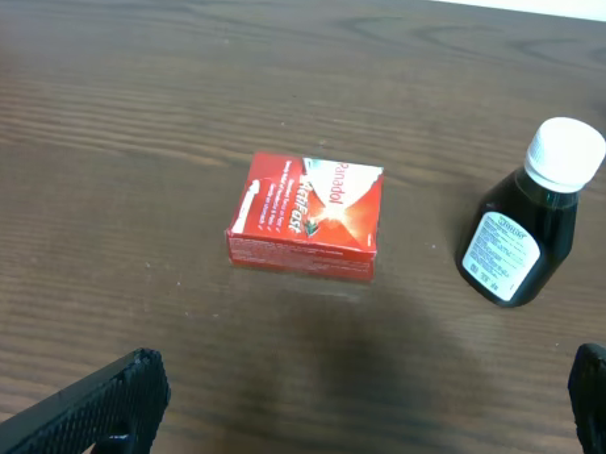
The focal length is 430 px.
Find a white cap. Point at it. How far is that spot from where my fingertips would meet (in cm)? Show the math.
Where the fingertips would meet: pixel (354, 369), depth ≈ 9.5 cm
White cap: pixel (567, 151), depth ≈ 18.3 cm
Ahead = object depth − fingertip depth = 18.3 − 9.5 = 8.8 cm
Right of the fingertips ≈ 9.1 cm
Down from the fingertips ≈ -6.2 cm
Straight-line distance = √(ahead² + right² + down²) = √(8.8² + 9.1² + (-6.2)²) = 14.1 cm
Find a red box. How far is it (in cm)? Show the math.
Pixel: (304, 229)
Edges: (240, 207), (378, 224)
Apparent size = √((378 − 240)² + (224 − 207)²) = 139 px
Actual size ≈ 8.1 cm
Distance = focal length × actual size ÷ apparent size = 430 × 8.1 ÷ 139 = 25.1 cm
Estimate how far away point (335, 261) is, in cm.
24.6
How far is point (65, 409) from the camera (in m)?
0.070
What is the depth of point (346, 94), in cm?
39.0
